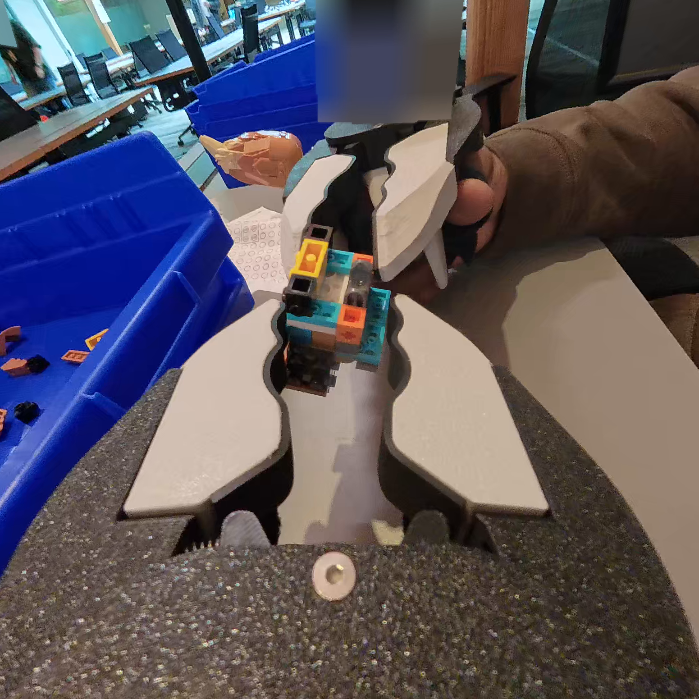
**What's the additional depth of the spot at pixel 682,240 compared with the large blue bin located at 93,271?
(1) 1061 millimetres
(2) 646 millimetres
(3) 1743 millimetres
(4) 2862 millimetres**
(1) 1061 millimetres

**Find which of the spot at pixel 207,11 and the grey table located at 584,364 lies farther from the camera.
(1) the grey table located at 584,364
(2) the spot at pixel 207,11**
(2) the spot at pixel 207,11

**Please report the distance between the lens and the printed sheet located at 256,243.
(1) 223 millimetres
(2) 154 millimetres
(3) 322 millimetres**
(3) 322 millimetres

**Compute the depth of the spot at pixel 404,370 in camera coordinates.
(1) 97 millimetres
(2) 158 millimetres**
(1) 97 millimetres

